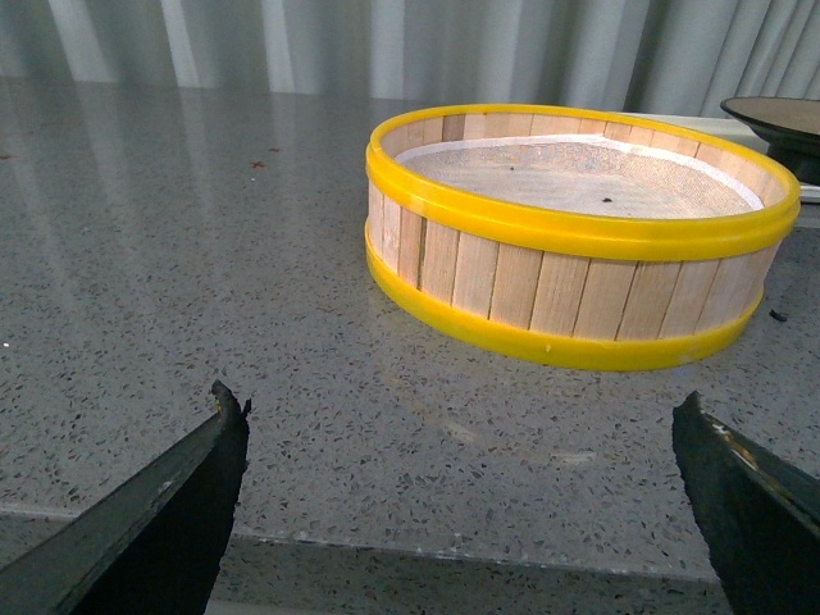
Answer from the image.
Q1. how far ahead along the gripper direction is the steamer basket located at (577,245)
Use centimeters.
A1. Looks like 9.9 cm.

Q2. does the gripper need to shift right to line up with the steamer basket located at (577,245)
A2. yes

